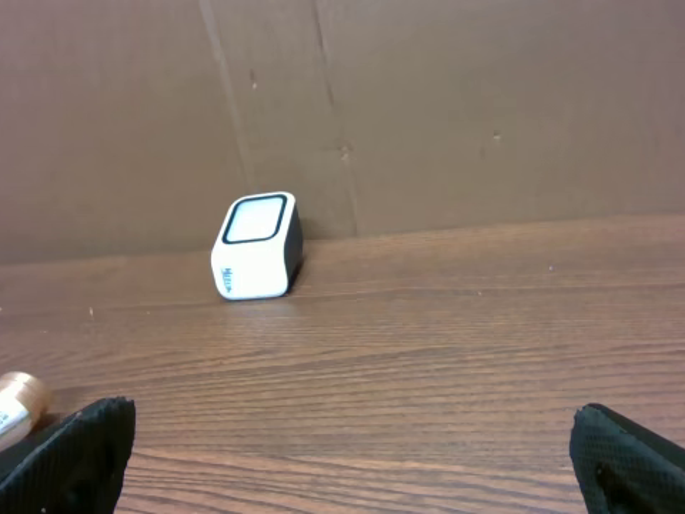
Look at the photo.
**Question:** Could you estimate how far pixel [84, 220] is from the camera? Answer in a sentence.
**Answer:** It's 78.7 centimeters away.

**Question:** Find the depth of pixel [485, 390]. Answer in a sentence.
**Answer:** That's 34.4 centimeters.

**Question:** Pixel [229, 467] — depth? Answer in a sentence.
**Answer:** The depth is 32.6 centimeters.

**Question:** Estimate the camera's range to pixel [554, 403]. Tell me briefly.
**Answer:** Approximately 32.1 centimeters.

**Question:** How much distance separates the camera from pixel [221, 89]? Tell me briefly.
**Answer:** Depth: 61.5 centimeters.

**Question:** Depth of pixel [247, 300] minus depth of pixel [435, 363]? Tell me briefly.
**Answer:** 16.2 centimeters more distance.

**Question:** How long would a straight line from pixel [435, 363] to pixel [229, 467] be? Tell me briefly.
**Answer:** Close to 17.8 centimeters.

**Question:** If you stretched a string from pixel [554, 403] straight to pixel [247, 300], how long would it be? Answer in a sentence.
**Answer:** It's about 34.7 centimeters.

